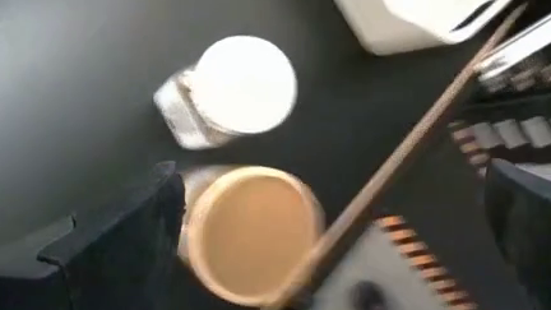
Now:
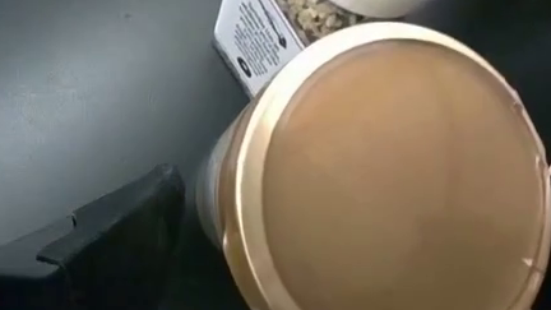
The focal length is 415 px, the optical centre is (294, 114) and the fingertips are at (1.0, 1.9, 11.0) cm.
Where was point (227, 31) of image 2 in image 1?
[163, 105]
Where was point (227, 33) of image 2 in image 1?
[163, 106]
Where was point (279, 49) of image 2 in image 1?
[192, 130]
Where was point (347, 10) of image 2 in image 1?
[222, 131]
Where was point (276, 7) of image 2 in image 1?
[190, 115]
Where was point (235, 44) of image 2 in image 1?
[168, 111]
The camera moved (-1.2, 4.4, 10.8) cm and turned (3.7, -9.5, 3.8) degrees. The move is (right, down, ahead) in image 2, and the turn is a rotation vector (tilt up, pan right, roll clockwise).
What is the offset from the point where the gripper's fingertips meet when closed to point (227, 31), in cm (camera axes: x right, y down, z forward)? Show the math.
In image 1: (163, 105)
Lens distortion: small
With the camera's turn undone = (163, 105) rotated by (-3.7, 9.5, -3.8) degrees = (236, 138)
Parallax in y = 138 − 31 = 107 px
Pixels from centre = 138 − 114 = 24 px
Depth = (focal length × move down − pixels from centre × move ahead) ÷ parallax = (415 × 4.4 − 24 × 10.8) ÷ 107 = (1826 − 259.2) ÷ 107 = 1566.8 ÷ 107 = 14.6 cm
Right of the camera = (x − centre x) × depth ÷ focal length = (227 − 294) × 14.6 ÷ 415 = -2.4 cm
Down from the camera = (y − centre y) × depth ÷ focal length = (31 − 114) × 14.6 ÷ 415 = -2.9 cm
From the fingertips = (right, down, depth) − fingertips = (-2.4, -2.9, 14.6) − (1.0, 1.9, 11.0) = (-3.4, -4.8, 3.6) cm
Between the fingers? no
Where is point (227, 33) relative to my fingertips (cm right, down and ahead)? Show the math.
In image 1: (163, 106)
Lens distortion: small
With the camera's turn undone = (163, 106) rotated by (-3.7, 9.5, -3.8) degrees = (236, 139)
Parallax in y = 139 − 33 = 106 px
Pixels from centre = 139 − 114 = 25 px
Depth = (focal length × move down − pixels from centre × move ahead) ÷ parallax = (415 × 4.4 − 25 × 10.8) ÷ 106 = (1826 − 270) ÷ 106 = 1556 ÷ 106 = 14.7 cm
Right of the camera = (x − centre x) × depth ÷ focal length = (227 − 294) × 14.7 ÷ 415 = -2.4 cm
Down from the camera = (y − centre y) × depth ÷ focal length = (33 − 114) × 14.7 ÷ 415 = -2.9 cm
From the fingertips = (right, down, depth) − fingertips = (-2.4, -2.9, 14.7) − (1.0, 1.9, 11.0) = (-3.4, -4.8, 3.7) cm
Between the fingers? no
